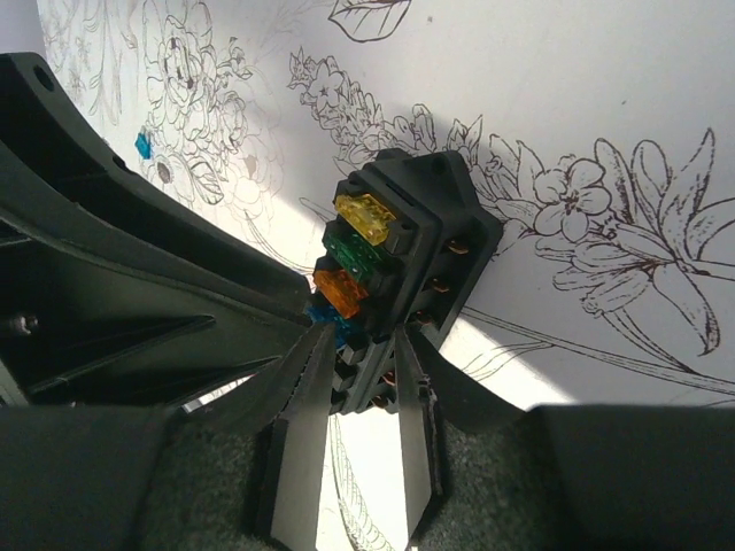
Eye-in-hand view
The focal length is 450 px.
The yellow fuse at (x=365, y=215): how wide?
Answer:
1.0 cm.
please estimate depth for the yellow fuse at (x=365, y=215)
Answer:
13.1 cm.
